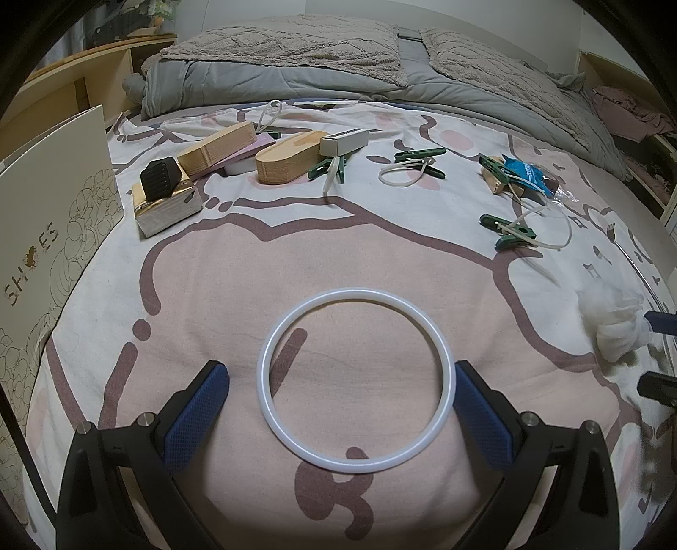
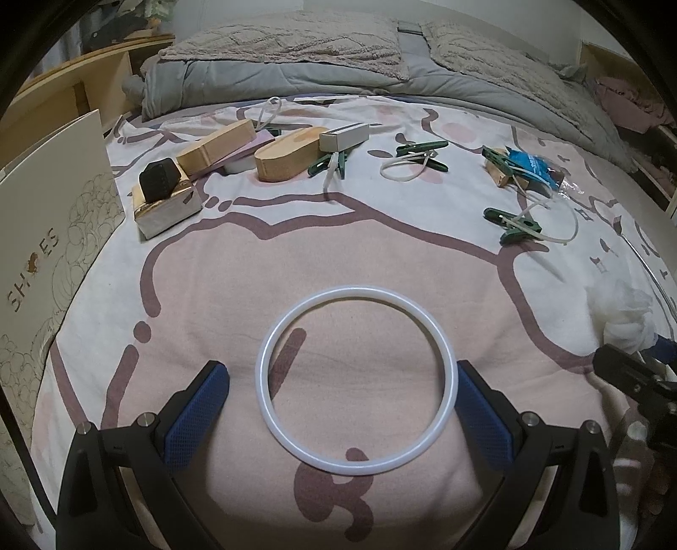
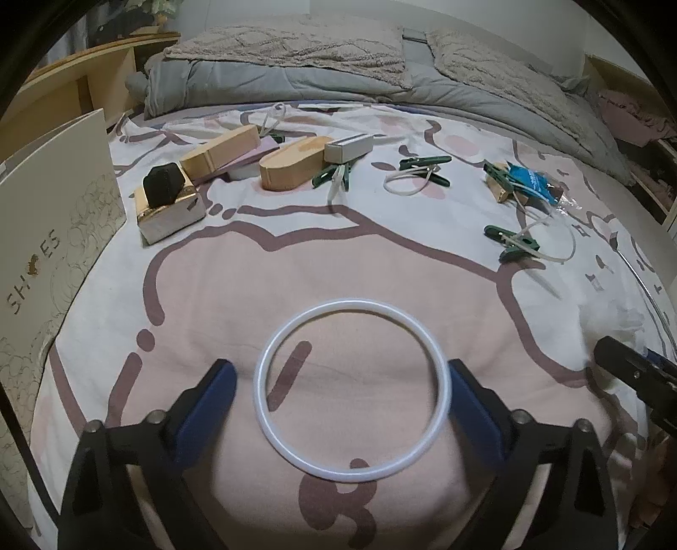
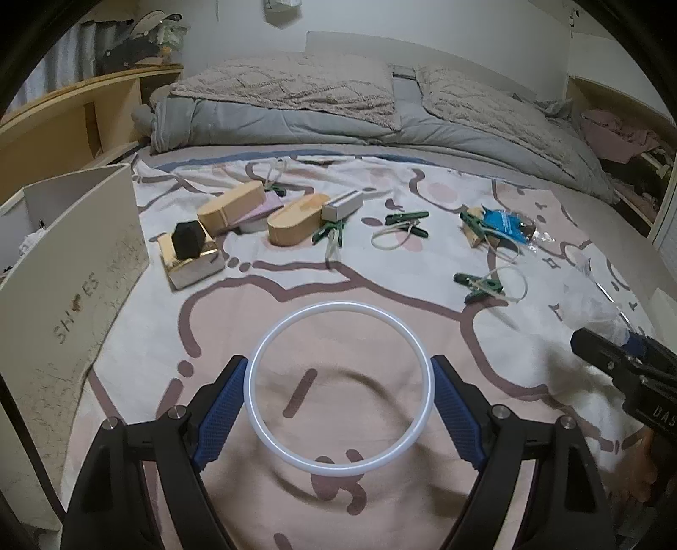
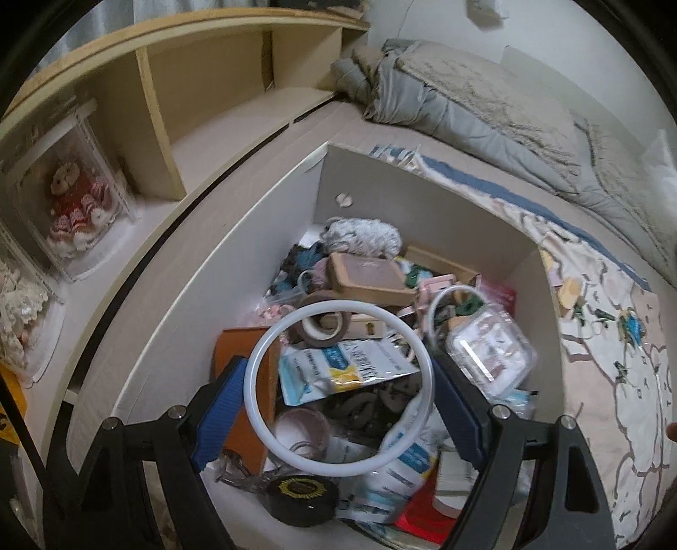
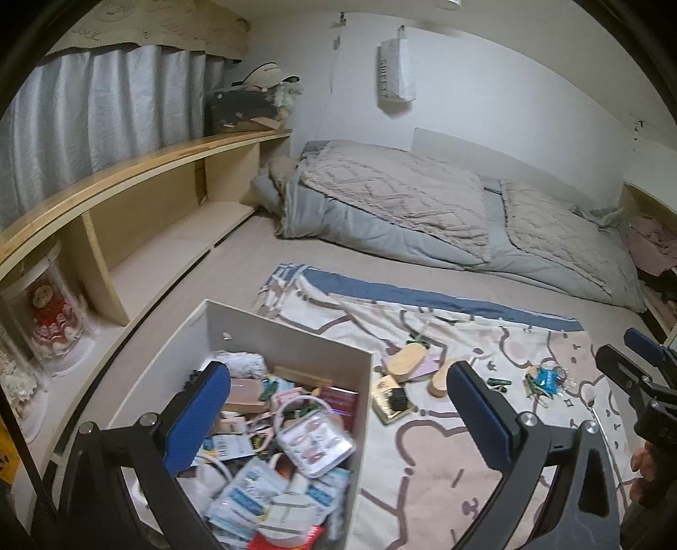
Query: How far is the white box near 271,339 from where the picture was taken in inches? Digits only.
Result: 14.8
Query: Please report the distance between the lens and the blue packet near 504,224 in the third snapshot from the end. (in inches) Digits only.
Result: 11.2
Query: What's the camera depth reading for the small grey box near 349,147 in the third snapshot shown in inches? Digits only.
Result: 8.6
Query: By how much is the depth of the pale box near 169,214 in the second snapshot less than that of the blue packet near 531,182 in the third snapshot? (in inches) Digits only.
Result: 2.1
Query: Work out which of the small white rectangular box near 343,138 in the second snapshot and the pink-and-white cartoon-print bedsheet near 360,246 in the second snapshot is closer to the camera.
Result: pink-and-white cartoon-print bedsheet
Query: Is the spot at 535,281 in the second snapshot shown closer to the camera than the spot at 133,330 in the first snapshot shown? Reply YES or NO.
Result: NO
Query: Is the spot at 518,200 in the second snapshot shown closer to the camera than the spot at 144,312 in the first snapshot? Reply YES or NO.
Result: NO
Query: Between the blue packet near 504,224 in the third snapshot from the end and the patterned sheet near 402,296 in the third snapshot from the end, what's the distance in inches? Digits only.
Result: 8.0
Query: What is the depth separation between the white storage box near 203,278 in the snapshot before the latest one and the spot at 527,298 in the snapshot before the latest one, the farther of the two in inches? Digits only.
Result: 3.4
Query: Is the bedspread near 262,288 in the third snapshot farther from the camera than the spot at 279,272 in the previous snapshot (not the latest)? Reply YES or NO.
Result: NO
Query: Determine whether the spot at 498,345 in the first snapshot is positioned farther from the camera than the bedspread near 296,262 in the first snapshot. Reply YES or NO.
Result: NO
